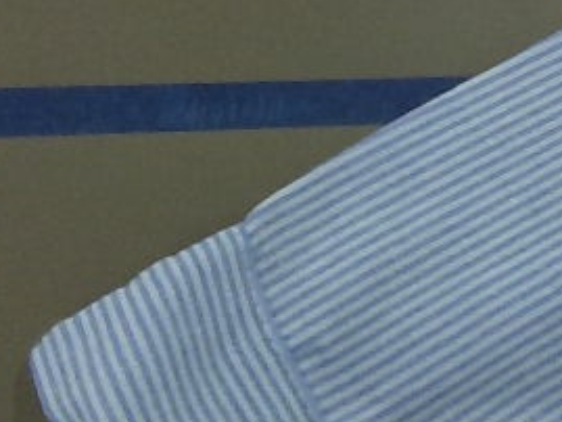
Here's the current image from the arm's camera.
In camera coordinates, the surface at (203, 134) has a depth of 189 mm.
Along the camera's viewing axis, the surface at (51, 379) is 171 mm out.
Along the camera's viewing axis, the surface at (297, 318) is 176 mm out.
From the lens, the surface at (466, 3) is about 199 mm away.
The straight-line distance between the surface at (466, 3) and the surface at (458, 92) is 22 mm.
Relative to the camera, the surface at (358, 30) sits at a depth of 196 mm.
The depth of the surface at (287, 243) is 179 mm.
